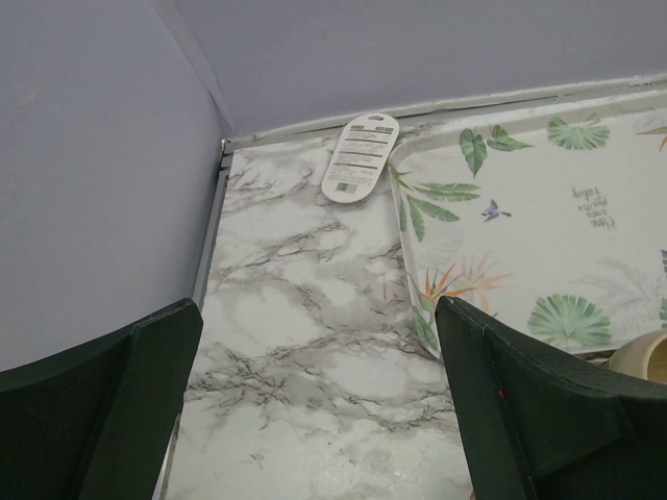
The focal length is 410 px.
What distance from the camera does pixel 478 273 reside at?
429mm

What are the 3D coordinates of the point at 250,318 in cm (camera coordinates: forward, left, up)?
(45.7, 9.7, -7.0)

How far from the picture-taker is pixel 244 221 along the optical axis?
0.539m

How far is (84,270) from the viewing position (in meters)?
0.347

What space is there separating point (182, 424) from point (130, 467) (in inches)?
13.60

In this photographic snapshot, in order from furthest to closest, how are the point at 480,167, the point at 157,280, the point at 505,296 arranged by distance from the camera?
the point at 480,167 → the point at 157,280 → the point at 505,296

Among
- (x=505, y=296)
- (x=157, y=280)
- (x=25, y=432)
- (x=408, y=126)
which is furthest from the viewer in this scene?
(x=408, y=126)

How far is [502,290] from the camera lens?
0.414 metres

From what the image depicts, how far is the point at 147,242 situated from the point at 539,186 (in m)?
0.444

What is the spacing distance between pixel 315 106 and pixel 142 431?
57.2cm

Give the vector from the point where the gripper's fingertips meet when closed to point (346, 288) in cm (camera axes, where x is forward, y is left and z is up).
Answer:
(30.6, -1.7, -1.8)

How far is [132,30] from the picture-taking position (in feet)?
1.436

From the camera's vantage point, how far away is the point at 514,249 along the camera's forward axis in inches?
17.10

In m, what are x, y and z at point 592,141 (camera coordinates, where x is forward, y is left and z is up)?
(0.492, -0.310, 0.139)

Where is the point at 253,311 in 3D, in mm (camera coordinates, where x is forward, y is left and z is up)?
(461, 94, -64)

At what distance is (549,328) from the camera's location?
38.4cm

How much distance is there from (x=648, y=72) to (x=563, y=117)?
0.157 metres

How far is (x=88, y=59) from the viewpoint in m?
0.369

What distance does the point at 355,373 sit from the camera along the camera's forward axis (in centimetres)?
40.2

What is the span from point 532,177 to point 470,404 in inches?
17.08

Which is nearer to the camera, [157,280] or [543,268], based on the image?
[543,268]

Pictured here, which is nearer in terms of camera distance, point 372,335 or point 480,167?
point 372,335

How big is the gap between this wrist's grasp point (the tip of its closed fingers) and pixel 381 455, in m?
0.266

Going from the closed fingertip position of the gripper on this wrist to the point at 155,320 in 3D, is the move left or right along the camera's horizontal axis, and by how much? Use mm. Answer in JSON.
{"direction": "left", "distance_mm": 44}

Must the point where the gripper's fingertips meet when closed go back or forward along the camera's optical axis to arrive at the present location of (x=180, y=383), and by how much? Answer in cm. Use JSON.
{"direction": "back", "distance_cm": 2.0}

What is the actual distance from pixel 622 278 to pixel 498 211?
0.138 meters

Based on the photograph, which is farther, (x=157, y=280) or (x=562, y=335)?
(x=157, y=280)
